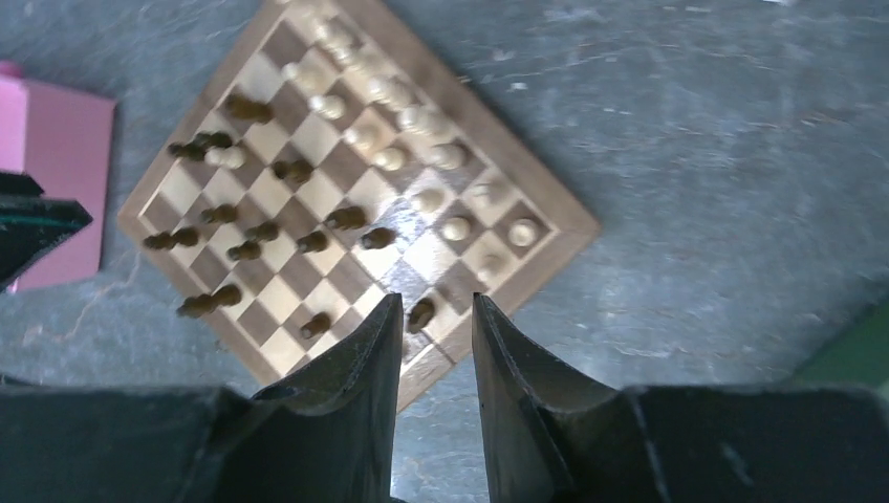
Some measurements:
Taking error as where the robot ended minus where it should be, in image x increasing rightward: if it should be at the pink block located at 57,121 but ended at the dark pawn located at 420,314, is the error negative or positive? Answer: positive
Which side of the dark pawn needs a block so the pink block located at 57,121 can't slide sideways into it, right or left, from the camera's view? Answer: left
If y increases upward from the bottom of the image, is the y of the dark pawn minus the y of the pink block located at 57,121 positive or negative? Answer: negative
